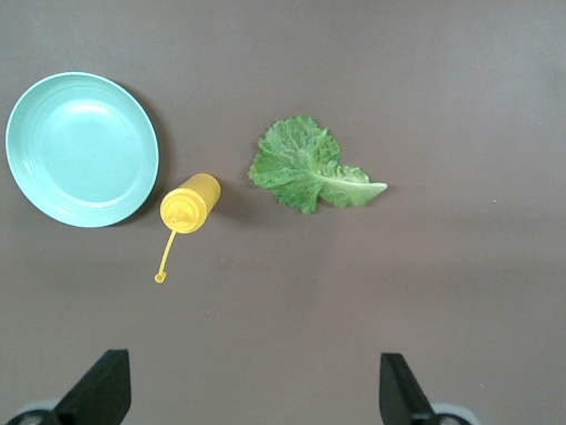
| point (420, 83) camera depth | 54.3 cm. |
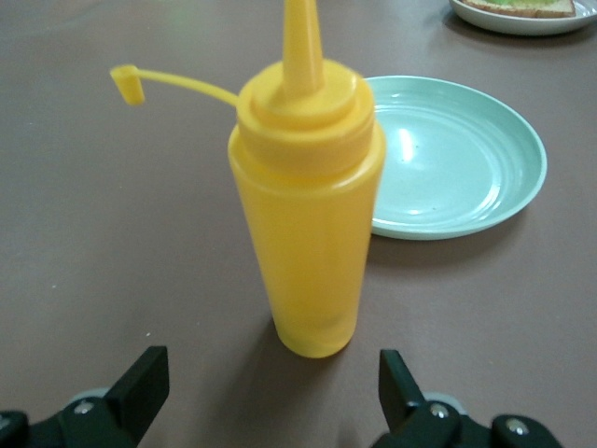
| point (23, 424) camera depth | 10.1 cm. |
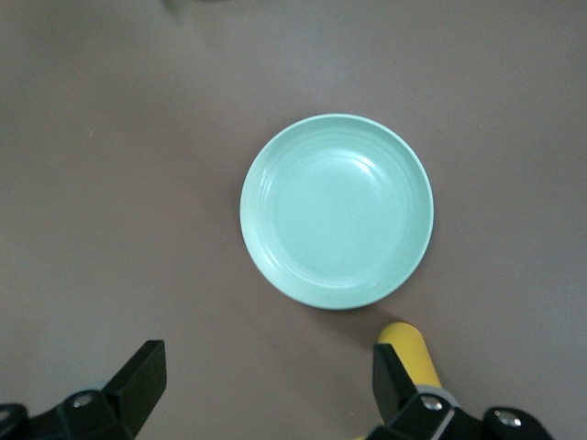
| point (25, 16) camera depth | 47.0 cm. |
